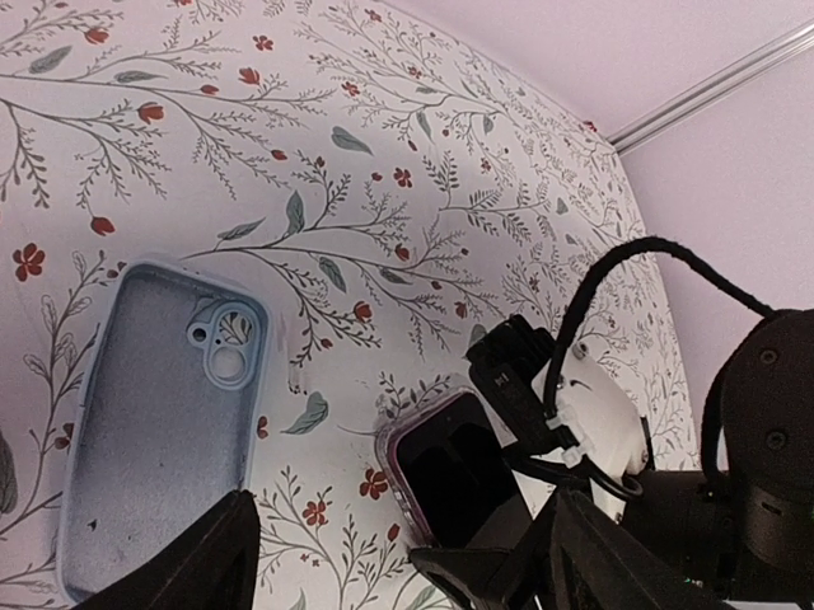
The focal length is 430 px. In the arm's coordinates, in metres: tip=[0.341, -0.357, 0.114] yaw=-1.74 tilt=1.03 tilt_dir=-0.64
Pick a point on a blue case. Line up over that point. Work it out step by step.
Blue case: pixel (159, 432)
Going straight down, the gripper lands at: (258, 495)
Error right in the picture ≈ -0.047 m
Error up in the picture ≈ 0.021 m
Picture right, in the arm's axes = (cos(yaw), sin(yaw)) = (cos(-1.74), sin(-1.74)) = (-0.168, -0.986)
Picture up, in the arm's axes = (-sin(yaw), cos(yaw)) = (0.986, -0.168)
Move = error right × picture right + error up × picture up = -0.047 × (-0.168, -0.986) + 0.021 × (0.986, -0.168) = (0.029, 0.043) m
New position = tip + move = (0.341, -0.357) + (0.029, 0.043) = (0.370, -0.314) m
Distance to move = √(0.029² + 0.043²) = 0.052 m
Already lined up (within 0.02 m)? 0.052 ≥ 0.02, so no
